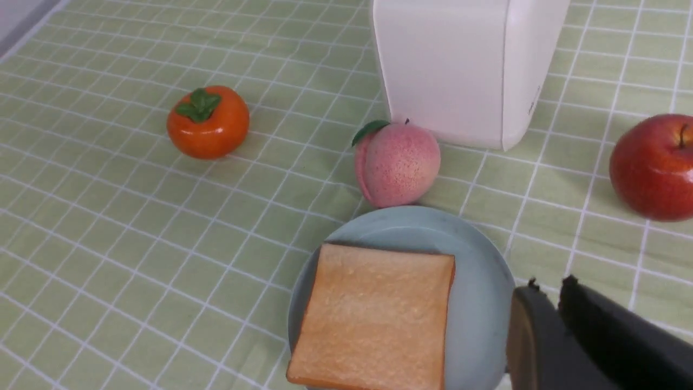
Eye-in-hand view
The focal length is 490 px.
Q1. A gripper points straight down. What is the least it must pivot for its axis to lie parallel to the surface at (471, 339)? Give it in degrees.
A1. 89 degrees

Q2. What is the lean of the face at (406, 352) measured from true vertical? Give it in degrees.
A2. 85 degrees

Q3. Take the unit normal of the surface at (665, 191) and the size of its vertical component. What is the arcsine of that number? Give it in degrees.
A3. 20 degrees

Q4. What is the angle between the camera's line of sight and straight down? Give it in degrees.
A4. 39 degrees

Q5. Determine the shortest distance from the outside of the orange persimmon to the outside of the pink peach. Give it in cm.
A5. 16 centimeters

